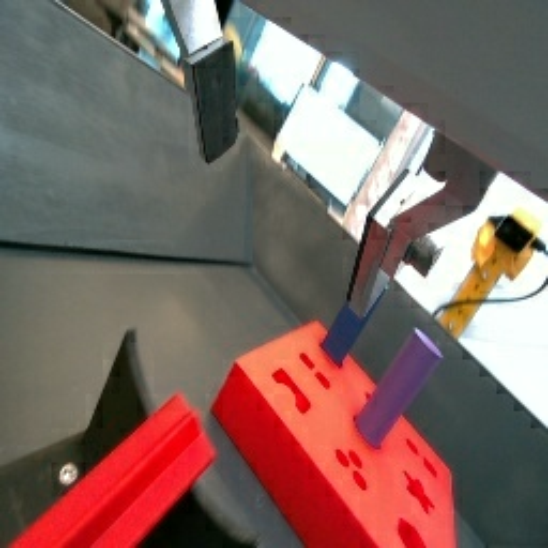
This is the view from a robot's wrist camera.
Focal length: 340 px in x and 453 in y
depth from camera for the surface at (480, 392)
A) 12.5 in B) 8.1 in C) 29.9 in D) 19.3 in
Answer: D
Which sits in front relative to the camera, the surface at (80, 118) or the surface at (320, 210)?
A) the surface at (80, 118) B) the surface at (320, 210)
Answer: A
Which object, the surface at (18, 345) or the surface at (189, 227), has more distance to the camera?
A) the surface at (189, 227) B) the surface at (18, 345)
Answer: A
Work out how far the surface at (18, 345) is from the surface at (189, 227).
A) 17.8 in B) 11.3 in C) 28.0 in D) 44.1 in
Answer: B
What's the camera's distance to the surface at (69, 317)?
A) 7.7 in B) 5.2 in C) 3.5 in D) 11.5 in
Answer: D
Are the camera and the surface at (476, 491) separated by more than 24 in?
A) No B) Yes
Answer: A
